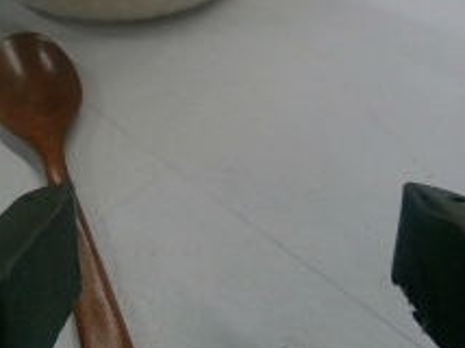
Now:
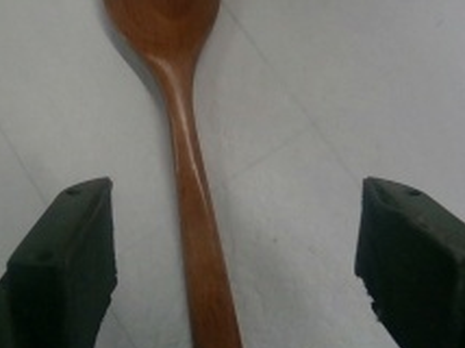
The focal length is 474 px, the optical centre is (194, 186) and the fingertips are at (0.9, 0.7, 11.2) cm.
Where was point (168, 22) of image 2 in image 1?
[43, 119]
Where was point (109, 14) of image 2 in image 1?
out of view
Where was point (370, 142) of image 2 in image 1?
[221, 170]
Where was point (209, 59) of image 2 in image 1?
[80, 138]
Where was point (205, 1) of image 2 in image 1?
[70, 94]
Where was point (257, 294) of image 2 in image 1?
[143, 301]
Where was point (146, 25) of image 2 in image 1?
[26, 122]
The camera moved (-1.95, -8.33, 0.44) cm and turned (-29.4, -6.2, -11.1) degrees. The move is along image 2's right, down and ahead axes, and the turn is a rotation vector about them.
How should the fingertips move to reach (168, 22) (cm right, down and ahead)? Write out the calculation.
In image 1: (43, 119)
Lens distortion: small
Without the rotation = (43, 119) rotated by (29.4, 6.2, 11.1) degrees = (114, -201)
Disparity in y = -201 - 22 = -223 px
Pixels from centre = -201 - 186 = -387 px
Depth = (focal length * move down - pixels from centre * move ahead) / disparity = (474 * (-8.33) - (-387) * 0.44) / (-223) = (-3948.42 - (-170.28)) / (-223) = -3778.14 / (-223) = 16.9 cm
Right of the camera = (x - centre x) * depth / focal length = (168 - 194) * 16.9 / 474 = -0.9 cm
Down from the camera = (y - centre y) * depth / focal length = (22 - 186) * 16.9 / 474 = -5.8 cm
From the fingertips = (right, down, depth) - fingertips = (-0.9, -5.8, 16.9) - (0.9, 0.7, 11.2) = (-1.8, -6.5, 5.7) cm
Is that point where the fingertips would close? no
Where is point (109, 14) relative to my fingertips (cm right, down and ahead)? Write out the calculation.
In image 1: out of view, so can't triangulate
Estimated depth ~ 16.6 cm
Right of the camera = (x - centre x) * depth / focal length = (109 - 194) * 16.6 / 474 = -3.0 cm
Down from the camera = (y - centre y) * depth / focal length = (14 - 186) * 16.6 / 474 = -6.0 cm
From the fingertips = (right, down, depth) - fingertips = (-3.0, -6.0, 16.6) - (0.9, 0.7, 11.2) = (-3.9, -6.7, 5.4) cm
Is that point where the fingertips would close? no
